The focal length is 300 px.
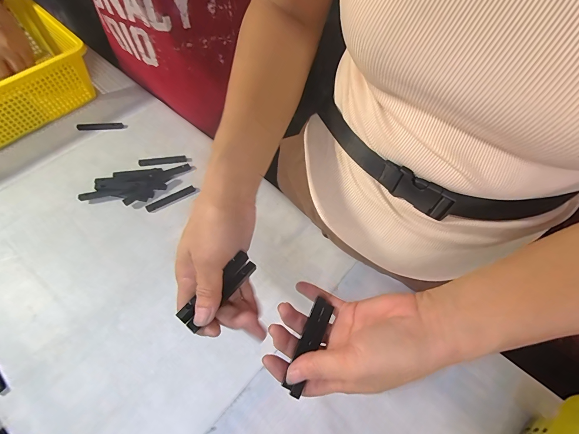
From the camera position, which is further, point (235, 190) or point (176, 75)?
point (176, 75)

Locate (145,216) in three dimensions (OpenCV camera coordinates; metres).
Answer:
(-0.219, -0.001, 0.449)

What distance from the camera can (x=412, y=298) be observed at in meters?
0.218

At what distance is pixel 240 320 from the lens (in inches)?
9.57

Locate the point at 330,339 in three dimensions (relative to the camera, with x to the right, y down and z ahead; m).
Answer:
(0.035, 0.103, 0.249)

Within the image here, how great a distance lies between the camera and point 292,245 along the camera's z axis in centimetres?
43.6

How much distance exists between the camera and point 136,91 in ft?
1.887

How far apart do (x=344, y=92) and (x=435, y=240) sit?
167 millimetres

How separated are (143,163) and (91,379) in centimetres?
31.4

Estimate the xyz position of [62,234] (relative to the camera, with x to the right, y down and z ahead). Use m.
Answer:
(-0.329, 0.026, 0.428)

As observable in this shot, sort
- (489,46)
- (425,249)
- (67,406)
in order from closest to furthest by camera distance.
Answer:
1. (489,46)
2. (425,249)
3. (67,406)

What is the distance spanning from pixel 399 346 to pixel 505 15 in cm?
21.3

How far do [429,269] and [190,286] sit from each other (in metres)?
0.236

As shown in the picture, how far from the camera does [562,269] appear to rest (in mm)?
201

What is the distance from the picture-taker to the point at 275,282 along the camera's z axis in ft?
1.334

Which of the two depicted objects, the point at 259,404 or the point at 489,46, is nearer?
the point at 489,46

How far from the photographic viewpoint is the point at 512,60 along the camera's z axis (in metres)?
0.183

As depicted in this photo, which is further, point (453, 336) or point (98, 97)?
point (98, 97)

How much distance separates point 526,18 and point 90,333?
19.86 inches

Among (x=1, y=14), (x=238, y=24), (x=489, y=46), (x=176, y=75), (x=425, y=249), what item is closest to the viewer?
(x=489, y=46)

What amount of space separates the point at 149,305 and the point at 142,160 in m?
0.240

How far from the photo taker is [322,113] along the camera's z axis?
0.328 meters

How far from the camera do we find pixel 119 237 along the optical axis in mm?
429
